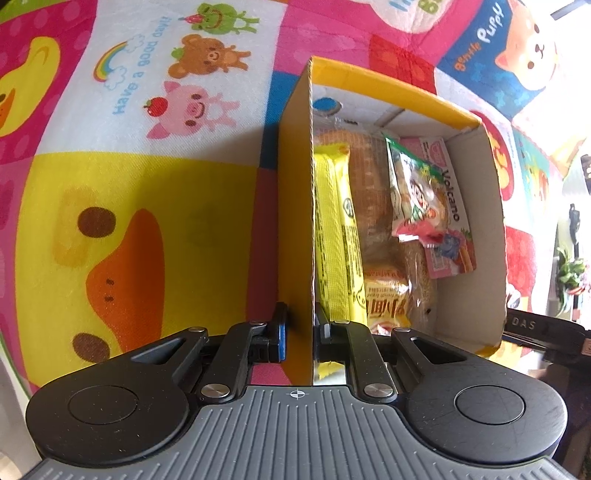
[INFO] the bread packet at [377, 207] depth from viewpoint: 18cm.
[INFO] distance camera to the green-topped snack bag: 17cm.
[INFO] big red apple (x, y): Not in this picture.
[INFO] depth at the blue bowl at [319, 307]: Not in view.
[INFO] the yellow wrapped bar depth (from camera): 15cm.
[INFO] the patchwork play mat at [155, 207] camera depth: 17cm.
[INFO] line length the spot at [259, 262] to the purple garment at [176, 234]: No purple garment visible.
